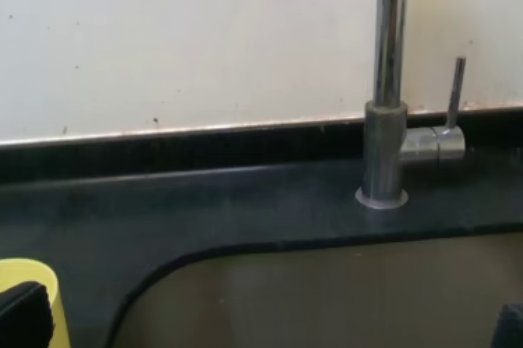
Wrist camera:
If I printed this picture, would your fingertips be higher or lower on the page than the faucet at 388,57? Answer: lower
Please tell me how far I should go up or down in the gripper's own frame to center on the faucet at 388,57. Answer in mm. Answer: 31 mm down
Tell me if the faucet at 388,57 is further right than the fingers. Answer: yes
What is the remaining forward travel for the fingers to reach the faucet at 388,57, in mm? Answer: 309 mm
